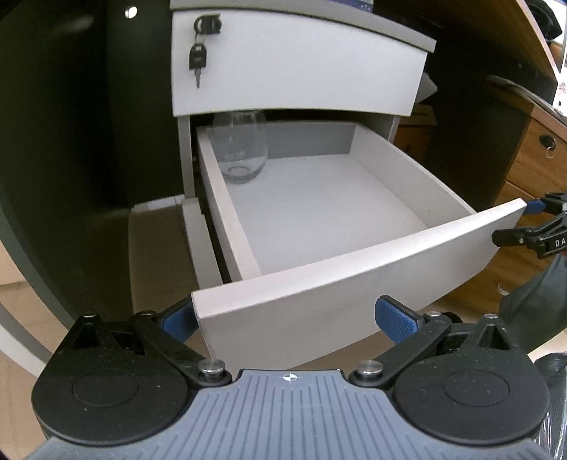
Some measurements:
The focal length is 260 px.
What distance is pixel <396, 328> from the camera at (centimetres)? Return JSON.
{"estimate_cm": 11.2}
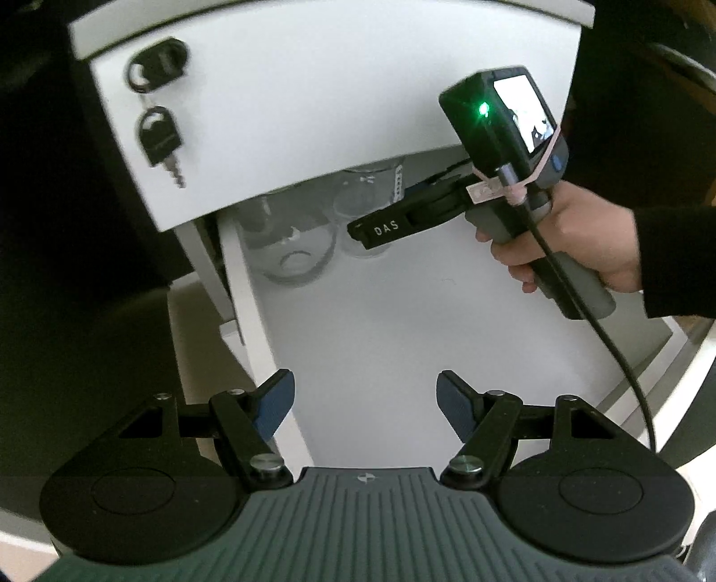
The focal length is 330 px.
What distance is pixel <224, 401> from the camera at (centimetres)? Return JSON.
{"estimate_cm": 9.2}
